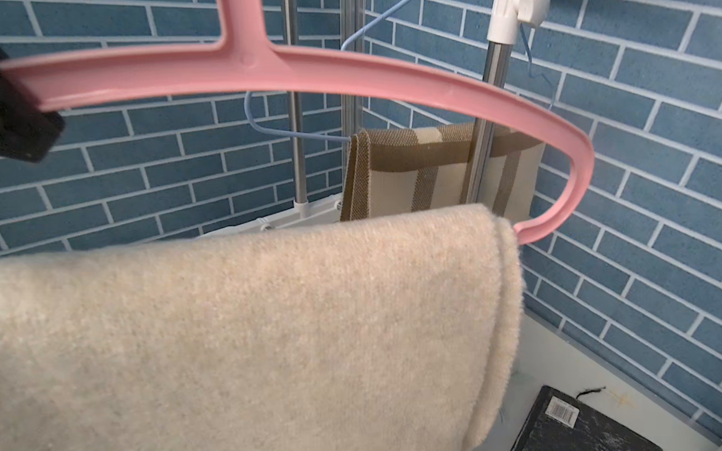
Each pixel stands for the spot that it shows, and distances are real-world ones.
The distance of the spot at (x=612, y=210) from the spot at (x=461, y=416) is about 40.3 centimetres.
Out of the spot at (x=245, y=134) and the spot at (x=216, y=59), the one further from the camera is the spot at (x=245, y=134).
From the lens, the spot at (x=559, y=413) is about 43.2 centimetres away.
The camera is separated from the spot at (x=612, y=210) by 49.7 centimetres.
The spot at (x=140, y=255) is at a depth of 19.6 centimetres.
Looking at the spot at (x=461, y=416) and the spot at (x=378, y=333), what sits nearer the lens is the spot at (x=378, y=333).
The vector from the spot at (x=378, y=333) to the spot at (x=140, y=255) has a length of 11.8 centimetres.
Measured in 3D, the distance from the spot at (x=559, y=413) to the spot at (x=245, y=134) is 67.6 centimetres.
